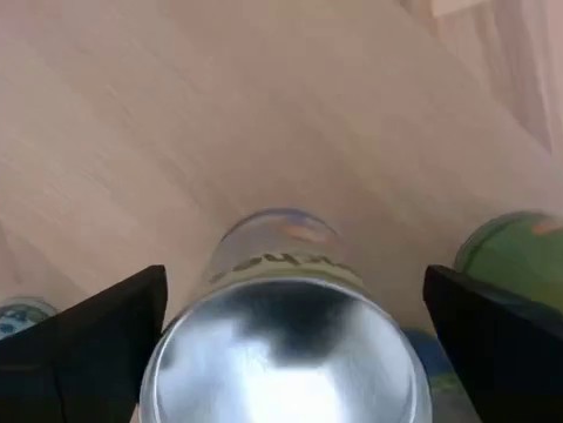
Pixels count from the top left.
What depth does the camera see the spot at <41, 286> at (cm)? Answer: 23.0cm
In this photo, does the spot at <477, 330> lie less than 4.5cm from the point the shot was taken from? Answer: Nope
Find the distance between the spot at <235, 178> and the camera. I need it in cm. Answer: 17.8cm
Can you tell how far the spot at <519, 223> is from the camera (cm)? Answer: 16.9cm
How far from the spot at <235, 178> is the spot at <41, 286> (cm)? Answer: 15.1cm
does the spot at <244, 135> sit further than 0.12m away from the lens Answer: Yep
